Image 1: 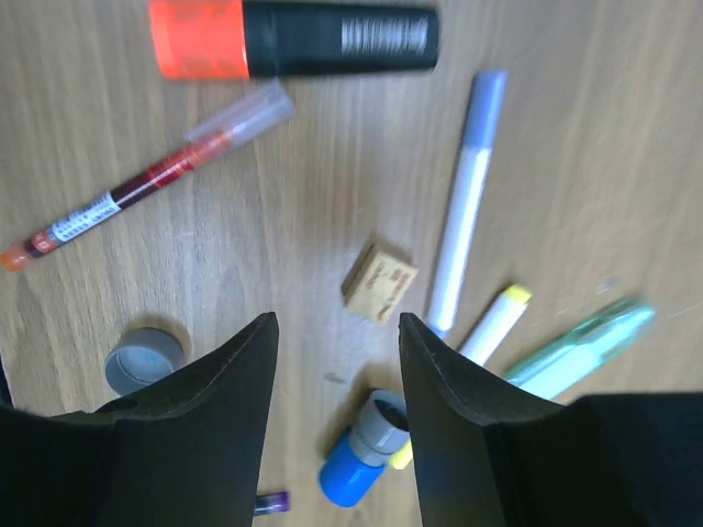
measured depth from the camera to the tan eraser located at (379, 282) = 206 millimeters
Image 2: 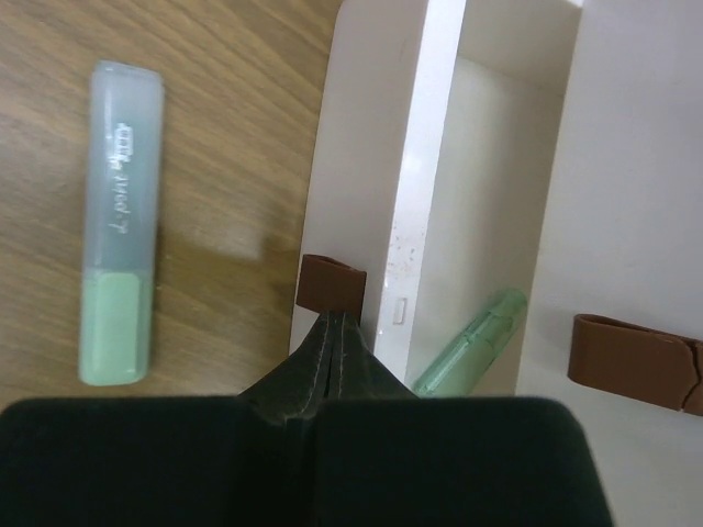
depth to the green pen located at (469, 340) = 226 millimeters
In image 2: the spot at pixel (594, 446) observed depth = 144 millimeters
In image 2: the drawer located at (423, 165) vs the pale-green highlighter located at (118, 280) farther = the pale-green highlighter
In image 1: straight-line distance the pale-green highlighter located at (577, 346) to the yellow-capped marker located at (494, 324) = 48 millimeters
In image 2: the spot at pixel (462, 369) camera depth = 222 millimeters
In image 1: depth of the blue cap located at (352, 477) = 222 millimeters
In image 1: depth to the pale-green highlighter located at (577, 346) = 224 millimeters
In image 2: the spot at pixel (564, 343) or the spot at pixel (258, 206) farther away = the spot at pixel (258, 206)
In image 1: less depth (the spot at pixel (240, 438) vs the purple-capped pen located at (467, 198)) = the spot at pixel (240, 438)
